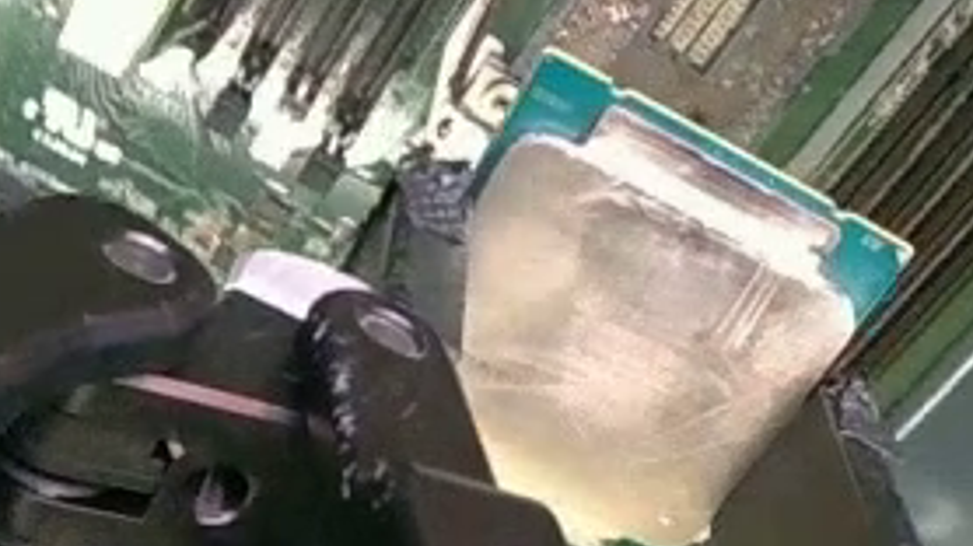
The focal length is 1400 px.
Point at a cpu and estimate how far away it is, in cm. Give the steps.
Location: (656, 302)
Endpoints: (463, 237), (787, 418)
Size in pixels = sqrt((787 - 463)^2 + (418 - 237)^2) = 371 px
Physical size ≈ 4.1 cm
Distance from the camera = focal length * physical size / size in pixels = 1400 * 4.1 / 371 = 15.5 cm
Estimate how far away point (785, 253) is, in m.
0.142
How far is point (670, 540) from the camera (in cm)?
16.0
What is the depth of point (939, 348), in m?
0.305
